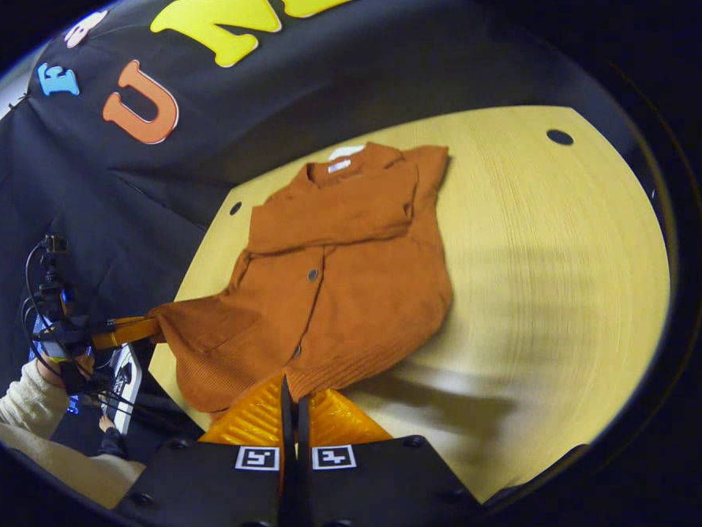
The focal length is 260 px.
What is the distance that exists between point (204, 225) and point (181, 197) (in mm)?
183

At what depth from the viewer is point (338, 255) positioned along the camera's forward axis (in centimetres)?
36.9

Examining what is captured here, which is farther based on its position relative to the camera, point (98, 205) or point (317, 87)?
point (98, 205)

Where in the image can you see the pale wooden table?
(538, 256)

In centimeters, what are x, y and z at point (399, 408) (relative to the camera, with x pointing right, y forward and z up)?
(5.8, 21.8, -16.5)

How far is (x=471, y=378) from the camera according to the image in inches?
7.98

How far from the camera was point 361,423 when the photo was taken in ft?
0.278

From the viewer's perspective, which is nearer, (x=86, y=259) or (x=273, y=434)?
(x=273, y=434)

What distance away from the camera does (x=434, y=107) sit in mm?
425

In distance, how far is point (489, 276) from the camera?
0.820 ft

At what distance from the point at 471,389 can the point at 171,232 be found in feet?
3.623

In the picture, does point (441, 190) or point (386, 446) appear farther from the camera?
point (441, 190)

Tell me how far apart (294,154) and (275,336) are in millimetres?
548

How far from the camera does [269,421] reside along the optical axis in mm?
81

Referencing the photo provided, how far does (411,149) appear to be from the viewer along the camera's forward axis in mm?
413

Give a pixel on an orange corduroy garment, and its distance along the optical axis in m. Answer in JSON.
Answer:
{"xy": [340, 280], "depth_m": 0.342}

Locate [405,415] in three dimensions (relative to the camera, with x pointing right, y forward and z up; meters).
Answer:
(0.065, 0.210, -0.171)

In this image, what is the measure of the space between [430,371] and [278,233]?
14.12 inches

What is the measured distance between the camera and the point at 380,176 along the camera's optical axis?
16.01 inches
